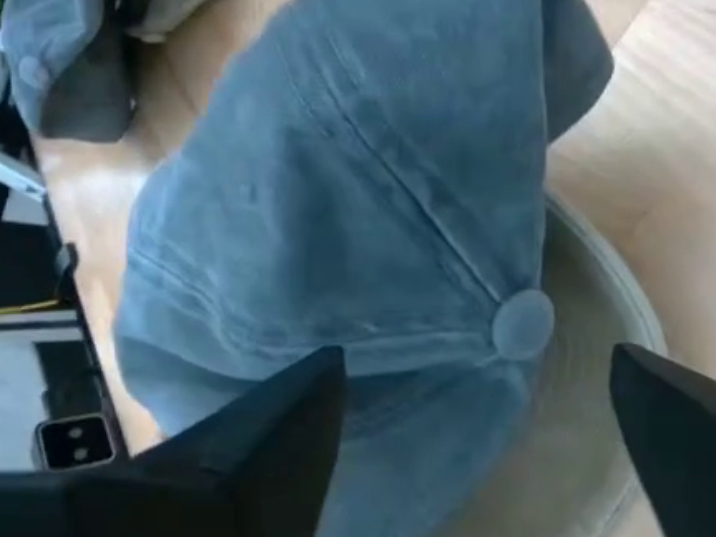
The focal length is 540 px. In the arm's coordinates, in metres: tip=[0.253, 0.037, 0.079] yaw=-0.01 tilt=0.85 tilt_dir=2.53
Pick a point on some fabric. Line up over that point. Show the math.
Fabric: pixel (338, 226)
Going straight down, the gripper lands at: (491, 364)
Error right in the image ≈ -0.013 m
Error up in the image ≈ 0.027 m
Image right, in the arm's axes = (cos(yaw), sin(yaw)) = (cos(-0.01), sin(-0.01)) = (1.000, -0.010)
Image up, in the arm's axes = (-sin(yaw), cos(yaw)) = (0.010, 1.000)
Move = error right × image right + error up × image up = -0.013 × (1.000, -0.010) + 0.027 × (0.010, 1.000) = (-0.013, 0.027) m
New position = tip + move = (0.253, 0.037) + (-0.013, 0.027) = (0.240, 0.064) m
Distance to move = √((-0.013)² + 0.027²) = 0.030 m
Lined up already (within 0.02 m)? 0.030 ≥ 0.02, so no
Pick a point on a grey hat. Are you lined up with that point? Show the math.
Grey hat: pixel (72, 90)
Going straight down, the gripper lands at: (491, 364)
Error right in the image ≈ -0.323 m
Error up in the image ≈ 0.154 m
Image right, in the arm's axes = (cos(yaw), sin(yaw)) = (cos(-0.01), sin(-0.01)) = (1.000, -0.010)
Image up, in the arm's axes = (-sin(yaw), cos(yaw)) = (0.010, 1.000)
Move = error right × image right + error up × image up = -0.323 × (1.000, -0.010) + 0.154 × (0.010, 1.000) = (-0.321, 0.157) m
New position = tip + move = (0.253, 0.037) + (-0.321, 0.157) = (-0.068, 0.194) m
Distance to move = √((-0.321)² + 0.157²) = 0.357 m
Lined up (within 0.02 m)? 0.357 ≥ 0.02, so no
